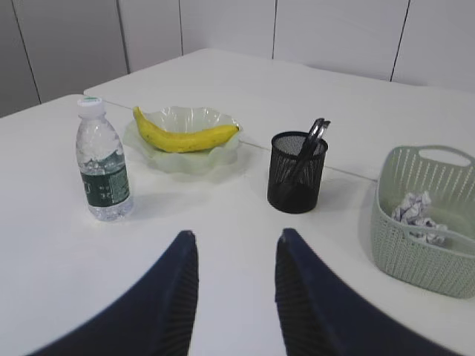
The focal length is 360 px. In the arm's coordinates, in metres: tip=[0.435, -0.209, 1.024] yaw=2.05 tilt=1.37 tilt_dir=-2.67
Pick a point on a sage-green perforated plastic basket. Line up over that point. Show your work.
Sage-green perforated plastic basket: at (441, 270)
Spot straight below the gripper: below the picture
Error right in the picture: about 0.237 m
Error up in the picture: about 0.167 m
Picture right, in the arm's axes = (cos(yaw), sin(yaw)) = (cos(2.05), sin(2.05)) = (-0.461, 0.887)
Picture up, in the arm's axes = (-sin(yaw), cos(yaw)) = (-0.887, -0.461)
Move = error right * picture right + error up * picture up = 0.237 * (-0.461, 0.887) + 0.167 * (-0.887, -0.461) = (-0.257, 0.133) m
New position = tip + move = (0.435, -0.209) + (-0.257, 0.133) = (0.178, -0.076) m
Length of the move = sqrt((-0.257)^2 + 0.133^2) = 0.289 m
Lined up before the move (within 0.02 m)? 0.289 >= 0.02, so no
